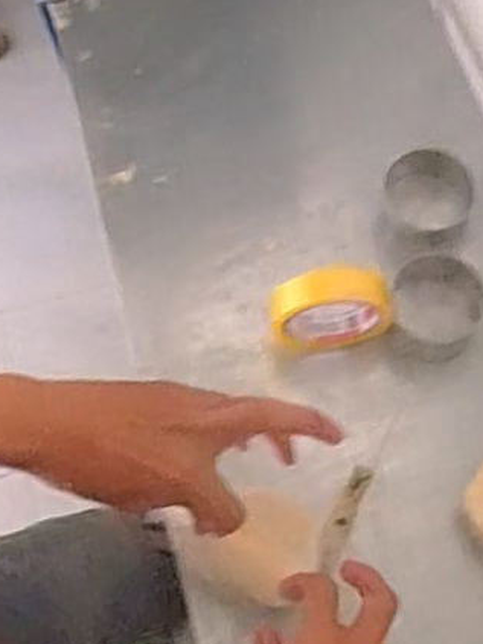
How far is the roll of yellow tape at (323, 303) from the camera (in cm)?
68.7
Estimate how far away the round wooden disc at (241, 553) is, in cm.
59.1
